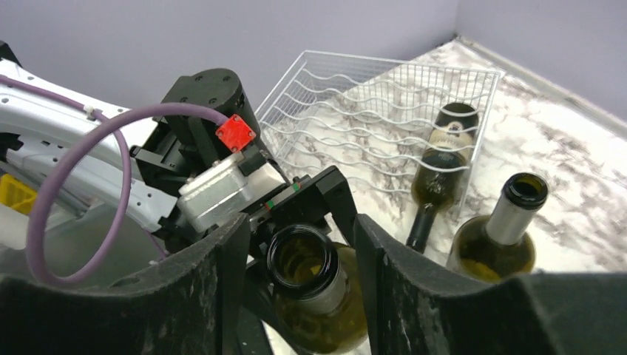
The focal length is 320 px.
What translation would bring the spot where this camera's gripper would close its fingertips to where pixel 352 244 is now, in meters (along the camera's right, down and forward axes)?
(0.035, 0.033, 0.107)

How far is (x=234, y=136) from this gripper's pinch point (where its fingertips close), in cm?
8.1

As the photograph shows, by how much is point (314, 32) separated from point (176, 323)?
0.732 meters

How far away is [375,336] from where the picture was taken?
103mm

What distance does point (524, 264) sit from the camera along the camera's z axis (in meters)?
0.286

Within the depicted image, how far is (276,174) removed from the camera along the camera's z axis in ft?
0.798

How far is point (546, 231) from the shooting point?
497 millimetres

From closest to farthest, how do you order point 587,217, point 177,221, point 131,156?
point 131,156, point 177,221, point 587,217

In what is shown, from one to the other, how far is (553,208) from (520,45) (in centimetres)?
40.8

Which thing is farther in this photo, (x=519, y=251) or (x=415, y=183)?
(x=415, y=183)

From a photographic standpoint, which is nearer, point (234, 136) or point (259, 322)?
point (234, 136)

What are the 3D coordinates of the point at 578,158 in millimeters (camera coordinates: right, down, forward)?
(467, -37, 562)

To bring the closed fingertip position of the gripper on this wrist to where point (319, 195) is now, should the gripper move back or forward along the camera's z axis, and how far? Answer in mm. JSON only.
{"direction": "forward", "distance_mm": 98}

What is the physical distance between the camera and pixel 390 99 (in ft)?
2.456

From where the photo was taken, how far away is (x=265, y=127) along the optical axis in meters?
0.773

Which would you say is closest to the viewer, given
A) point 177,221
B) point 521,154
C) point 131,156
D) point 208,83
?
point 208,83

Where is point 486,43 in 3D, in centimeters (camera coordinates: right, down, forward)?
(42.8, -34.1, 79.7)

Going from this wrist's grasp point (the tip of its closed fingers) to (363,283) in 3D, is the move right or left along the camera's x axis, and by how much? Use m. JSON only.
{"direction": "right", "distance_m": 0.024}

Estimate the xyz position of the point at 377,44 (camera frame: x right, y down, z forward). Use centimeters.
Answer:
(15.5, -33.9, 80.0)

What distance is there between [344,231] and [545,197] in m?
0.147

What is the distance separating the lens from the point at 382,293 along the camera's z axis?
9.2cm

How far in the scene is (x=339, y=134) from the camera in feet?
2.324

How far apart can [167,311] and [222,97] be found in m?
0.204

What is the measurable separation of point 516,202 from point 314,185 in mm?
149

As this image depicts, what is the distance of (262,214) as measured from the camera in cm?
24.0

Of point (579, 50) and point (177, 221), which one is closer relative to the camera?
point (177, 221)

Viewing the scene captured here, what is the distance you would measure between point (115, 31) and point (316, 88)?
16.95 inches
